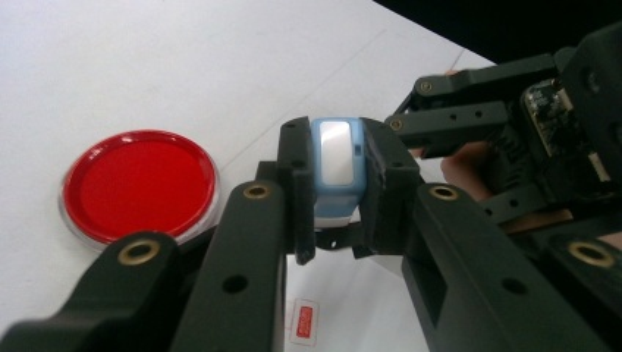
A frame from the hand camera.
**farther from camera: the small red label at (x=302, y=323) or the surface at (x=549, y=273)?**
The small red label at (x=302, y=323)

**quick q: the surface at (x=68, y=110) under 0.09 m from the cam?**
No

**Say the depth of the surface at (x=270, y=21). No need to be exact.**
34 cm

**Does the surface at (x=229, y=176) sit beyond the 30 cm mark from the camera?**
No

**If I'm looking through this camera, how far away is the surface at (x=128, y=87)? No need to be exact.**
23 cm

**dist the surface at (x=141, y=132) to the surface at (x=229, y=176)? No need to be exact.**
6 cm

